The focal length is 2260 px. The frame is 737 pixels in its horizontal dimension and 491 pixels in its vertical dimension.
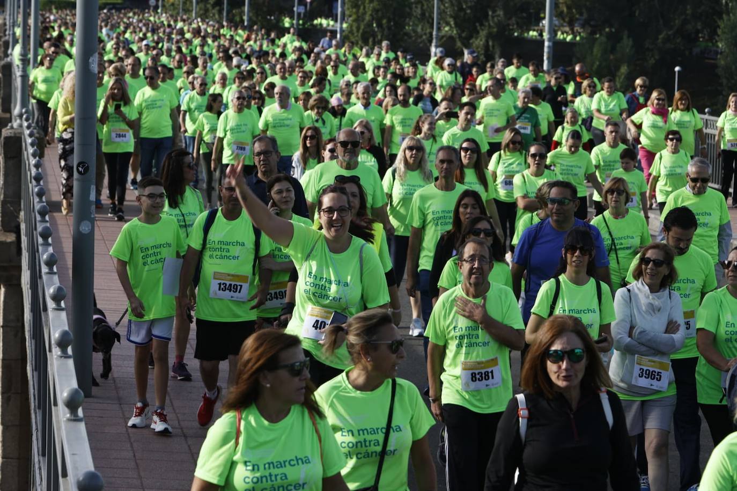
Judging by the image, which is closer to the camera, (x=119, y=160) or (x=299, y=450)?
(x=299, y=450)

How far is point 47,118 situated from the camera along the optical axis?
131ft

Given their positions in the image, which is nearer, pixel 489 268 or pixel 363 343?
pixel 363 343

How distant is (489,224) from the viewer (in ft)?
44.6

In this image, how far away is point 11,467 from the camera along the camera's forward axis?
73.4 feet

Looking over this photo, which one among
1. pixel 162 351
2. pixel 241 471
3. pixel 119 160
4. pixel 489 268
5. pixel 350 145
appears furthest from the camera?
pixel 119 160

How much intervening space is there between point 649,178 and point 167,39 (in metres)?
42.4

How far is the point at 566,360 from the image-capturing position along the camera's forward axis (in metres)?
8.71

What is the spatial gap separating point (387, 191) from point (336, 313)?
26.2ft

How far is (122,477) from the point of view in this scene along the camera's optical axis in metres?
12.5

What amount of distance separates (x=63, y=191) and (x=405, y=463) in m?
18.3

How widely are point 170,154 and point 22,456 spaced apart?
7.44 m

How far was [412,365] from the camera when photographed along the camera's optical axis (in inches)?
698

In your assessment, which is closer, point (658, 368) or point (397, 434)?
point (397, 434)

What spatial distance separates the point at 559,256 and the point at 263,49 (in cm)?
4738

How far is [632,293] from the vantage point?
12966 millimetres

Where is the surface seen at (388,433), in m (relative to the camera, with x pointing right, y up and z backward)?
(0.08, -0.73, -8.78)

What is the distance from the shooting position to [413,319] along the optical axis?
19.3 m

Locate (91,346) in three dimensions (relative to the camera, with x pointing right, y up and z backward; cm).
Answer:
(-184, -68, -1504)

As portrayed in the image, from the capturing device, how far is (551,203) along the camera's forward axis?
14467 millimetres

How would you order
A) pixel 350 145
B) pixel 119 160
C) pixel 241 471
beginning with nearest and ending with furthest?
pixel 241 471 < pixel 350 145 < pixel 119 160

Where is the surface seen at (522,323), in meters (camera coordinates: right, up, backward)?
(0.80, -0.41, -11.74)

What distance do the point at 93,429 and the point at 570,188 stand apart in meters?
3.40
